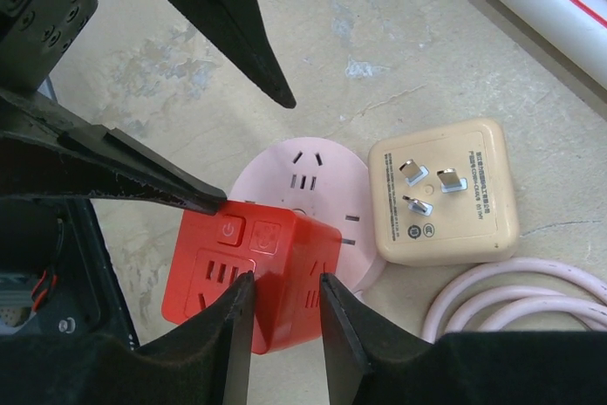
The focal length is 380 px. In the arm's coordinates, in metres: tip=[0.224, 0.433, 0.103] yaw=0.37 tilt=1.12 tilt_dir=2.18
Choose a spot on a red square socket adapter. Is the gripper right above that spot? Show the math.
Red square socket adapter: pixel (262, 239)
Where the gripper would land: (289, 282)
Error right in the picture ≈ -0.010 m
Error up in the picture ≈ 0.018 m
Picture right, in the arm's axes = (cos(yaw), sin(yaw)) = (cos(0.37), sin(0.37)) = (0.932, 0.362)
Picture up, in the arm's axes = (-sin(yaw), cos(yaw)) = (-0.362, 0.932)
Move = error right · picture right + error up · picture up = -0.010 · (0.932, 0.362) + 0.018 · (-0.362, 0.932) = (-0.016, 0.013) m
Goal = tip + move = (0.224, 0.433) + (-0.016, 0.013) = (0.208, 0.446) m
Distance to move = √((-0.016)² + 0.013²) = 0.021 m
Lined up (within 0.02 m)? 0.021 ≥ 0.02, so no
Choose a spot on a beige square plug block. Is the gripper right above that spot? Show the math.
Beige square plug block: pixel (451, 229)
Where the gripper would land: (289, 282)
Error right in the picture ≈ 0.060 m
Error up in the picture ≈ 0.021 m
Picture right, in the arm's axes = (cos(yaw), sin(yaw)) = (cos(0.37), sin(0.37)) = (0.932, 0.362)
Picture up, in the arm's axes = (-sin(yaw), cos(yaw)) = (-0.362, 0.932)
Move = error right · picture right + error up · picture up = 0.060 · (0.932, 0.362) + 0.021 · (-0.362, 0.932) = (0.048, 0.041) m
Goal = tip + move = (0.224, 0.433) + (0.048, 0.041) = (0.272, 0.474) m
Distance to move = √(0.048² + 0.041²) = 0.063 m
Lined up (within 0.02 m)? 0.063 ≥ 0.02, so no
